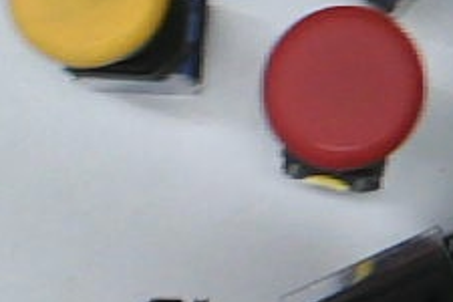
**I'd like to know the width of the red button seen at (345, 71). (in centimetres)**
3.7

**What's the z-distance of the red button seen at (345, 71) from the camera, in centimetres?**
22.9

